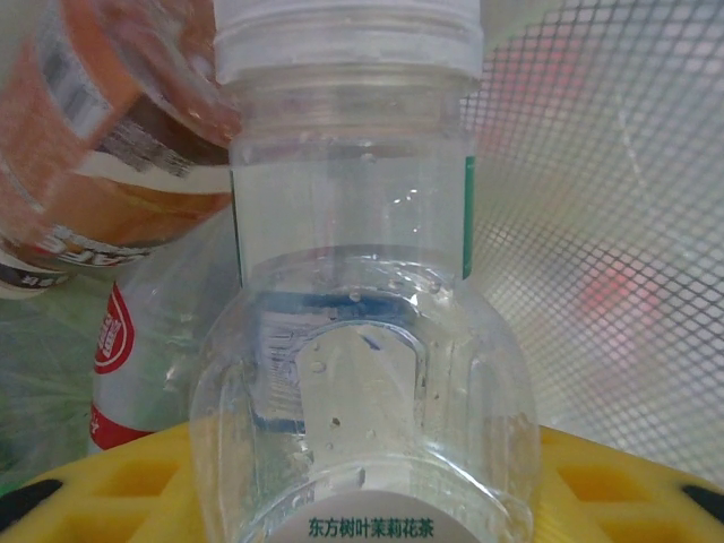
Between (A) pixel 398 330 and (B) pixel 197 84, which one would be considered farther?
(B) pixel 197 84

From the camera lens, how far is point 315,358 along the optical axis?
0.06 meters

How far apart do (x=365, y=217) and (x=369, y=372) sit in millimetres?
23

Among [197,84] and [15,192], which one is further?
[15,192]

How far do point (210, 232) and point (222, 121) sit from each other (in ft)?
0.31

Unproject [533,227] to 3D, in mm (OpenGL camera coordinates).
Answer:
(95, 24, -247)

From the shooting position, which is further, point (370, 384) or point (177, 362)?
point (177, 362)

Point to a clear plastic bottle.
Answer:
(356, 339)

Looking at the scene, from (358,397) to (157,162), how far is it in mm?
63

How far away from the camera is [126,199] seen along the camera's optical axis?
0.10 m

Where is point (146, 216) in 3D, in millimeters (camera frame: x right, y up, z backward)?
(-51, 13, -104)

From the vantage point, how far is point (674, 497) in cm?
6.1

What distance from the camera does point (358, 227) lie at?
0.226 ft

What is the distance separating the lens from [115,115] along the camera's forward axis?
0.08 meters

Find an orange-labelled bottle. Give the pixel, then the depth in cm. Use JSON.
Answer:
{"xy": [101, 170], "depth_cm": 8.9}

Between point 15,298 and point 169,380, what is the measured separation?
72 millimetres

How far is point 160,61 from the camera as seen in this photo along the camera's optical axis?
0.08 meters

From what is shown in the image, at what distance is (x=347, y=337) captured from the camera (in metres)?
0.06

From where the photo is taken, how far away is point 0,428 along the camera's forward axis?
0.627ft
